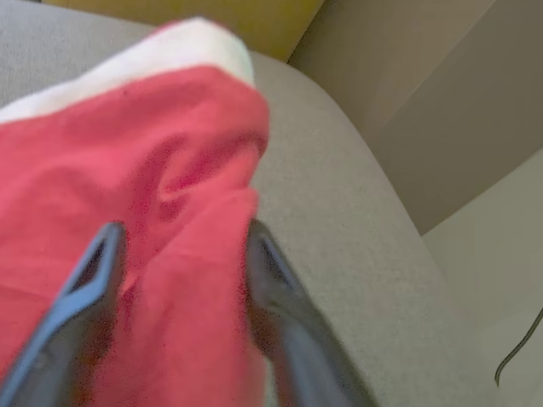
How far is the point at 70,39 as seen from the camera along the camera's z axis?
0.913ft

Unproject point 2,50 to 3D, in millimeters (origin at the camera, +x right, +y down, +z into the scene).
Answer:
(-172, -98, 239)

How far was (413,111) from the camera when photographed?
0.379m

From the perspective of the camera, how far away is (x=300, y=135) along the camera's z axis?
346 millimetres

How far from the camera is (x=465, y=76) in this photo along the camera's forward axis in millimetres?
366

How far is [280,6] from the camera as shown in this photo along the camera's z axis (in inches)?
16.57

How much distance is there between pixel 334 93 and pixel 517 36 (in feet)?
0.475

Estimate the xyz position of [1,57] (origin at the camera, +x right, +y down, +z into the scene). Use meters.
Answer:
(-0.169, -0.092, 0.234)

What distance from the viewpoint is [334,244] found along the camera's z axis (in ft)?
0.922

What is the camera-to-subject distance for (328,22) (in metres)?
0.427

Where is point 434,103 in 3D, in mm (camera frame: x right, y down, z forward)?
(132, -83, 379)

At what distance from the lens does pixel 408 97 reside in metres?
0.362

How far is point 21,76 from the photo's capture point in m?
0.234
